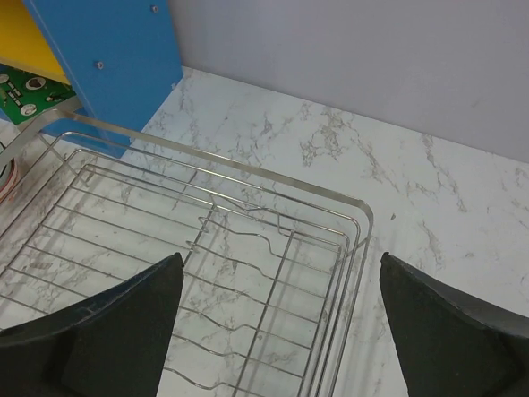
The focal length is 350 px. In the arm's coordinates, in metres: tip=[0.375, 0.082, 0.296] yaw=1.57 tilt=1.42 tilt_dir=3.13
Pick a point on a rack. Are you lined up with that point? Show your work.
Rack: at (271, 244)
Going straight down, the gripper lands at: (268, 368)
Error right in the image ≈ 0.001 m
Error up in the image ≈ 0.151 m
Image right, in the arm's axes = (cos(yaw), sin(yaw)) = (cos(1.57), sin(1.57)) = (0.001, 1.000)
Image up, in the arm's axes = (-sin(yaw), cos(yaw)) = (-1.000, 0.001)
Move = error right × image right + error up × image up = 0.001 × (0.001, 1.000) + 0.151 × (-1.000, 0.001) = (-0.151, 0.001) m
New position = tip + move = (0.375, 0.082) + (-0.151, 0.001) = (0.224, 0.083) m
Length of the move = √((-0.151)² + 0.001²) = 0.151 m
Lined up (within 0.02 m)? 0.151 ≥ 0.02, so no
